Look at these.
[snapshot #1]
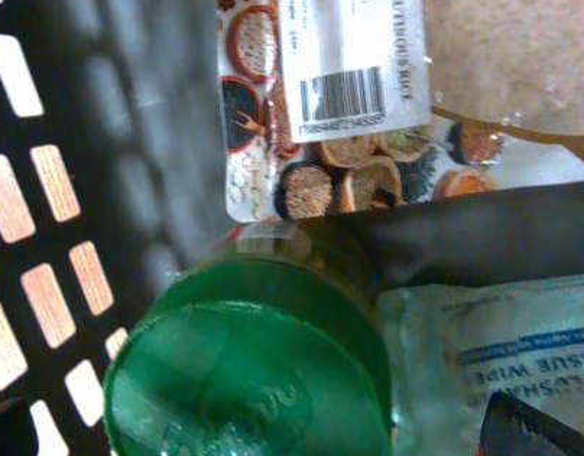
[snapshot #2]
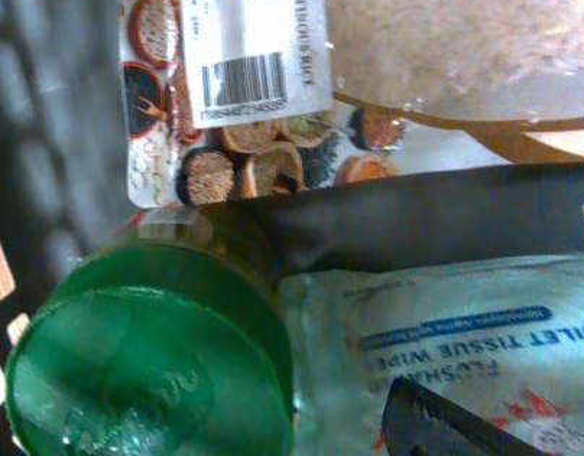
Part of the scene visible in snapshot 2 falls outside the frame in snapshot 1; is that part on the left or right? Right.
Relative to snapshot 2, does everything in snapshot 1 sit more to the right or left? Right.
